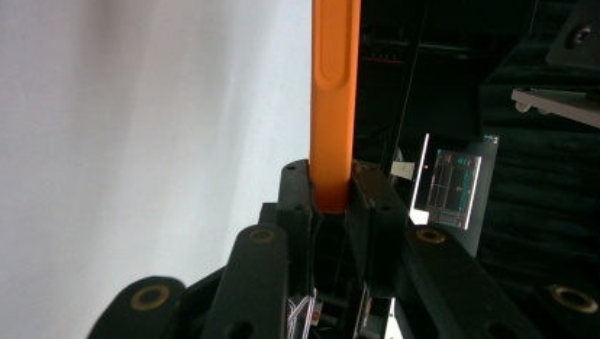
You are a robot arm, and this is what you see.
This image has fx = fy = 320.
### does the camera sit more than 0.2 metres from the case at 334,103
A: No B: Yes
A: No

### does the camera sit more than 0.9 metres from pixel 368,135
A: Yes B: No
A: Yes

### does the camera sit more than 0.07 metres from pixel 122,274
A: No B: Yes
B: Yes

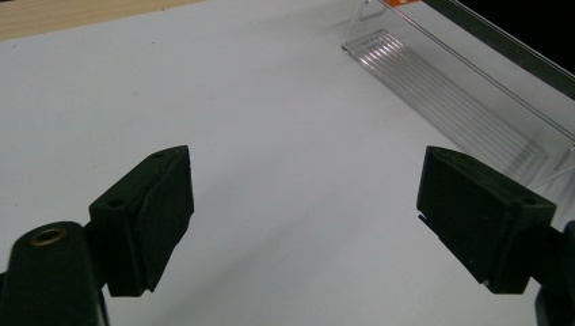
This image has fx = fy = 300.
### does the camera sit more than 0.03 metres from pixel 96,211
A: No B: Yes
B: Yes

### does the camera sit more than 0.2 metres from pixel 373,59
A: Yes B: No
A: Yes

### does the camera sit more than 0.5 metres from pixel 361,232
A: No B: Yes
A: No

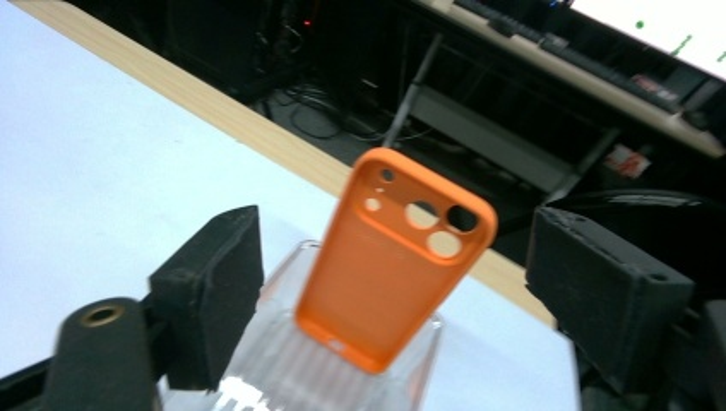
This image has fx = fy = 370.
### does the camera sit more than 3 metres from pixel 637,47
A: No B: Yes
A: No

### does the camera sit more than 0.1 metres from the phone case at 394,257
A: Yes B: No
A: Yes

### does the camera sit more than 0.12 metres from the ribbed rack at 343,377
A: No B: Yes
B: Yes

